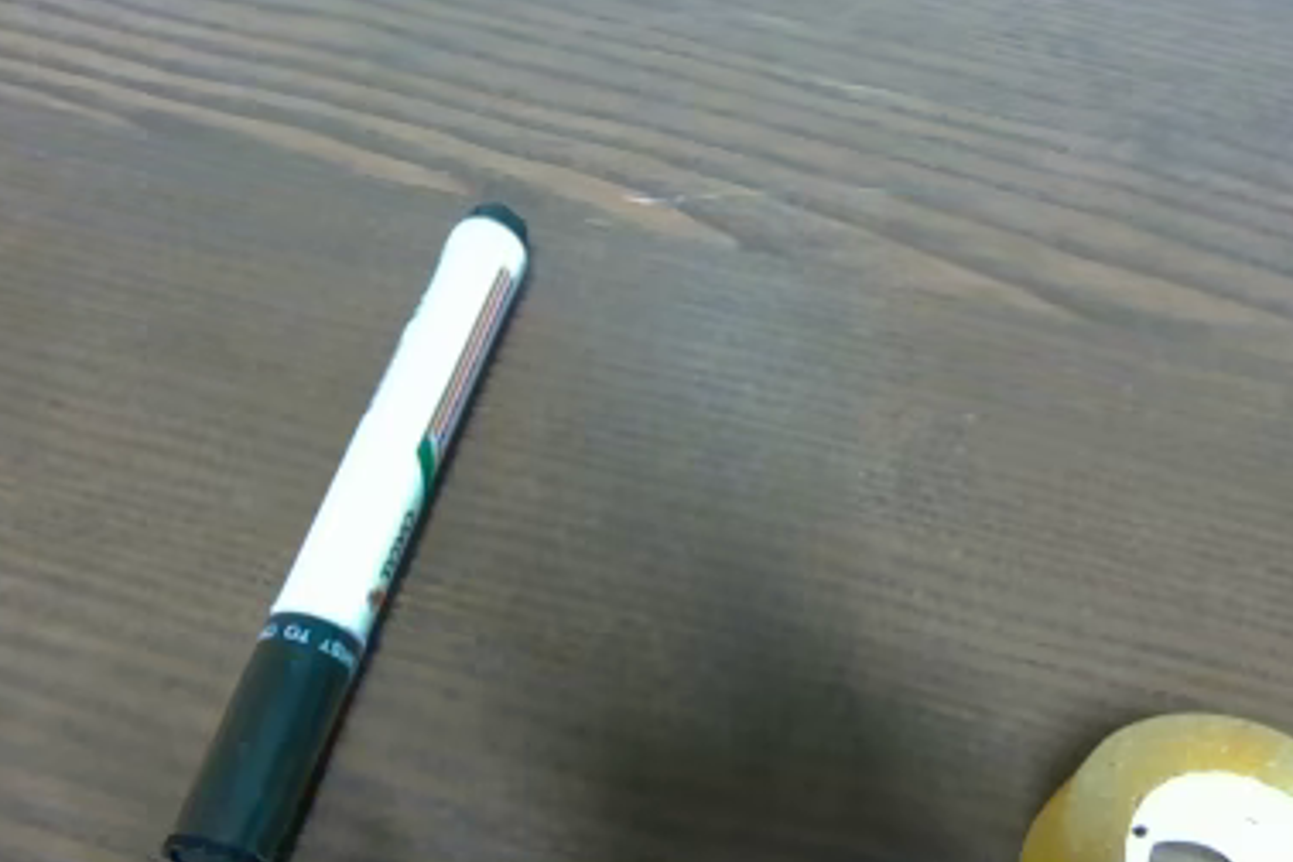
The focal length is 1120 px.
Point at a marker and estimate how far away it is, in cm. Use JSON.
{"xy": [241, 815], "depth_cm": 15.6}
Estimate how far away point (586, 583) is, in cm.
19.5
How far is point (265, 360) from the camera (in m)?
0.21
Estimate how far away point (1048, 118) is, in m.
0.28
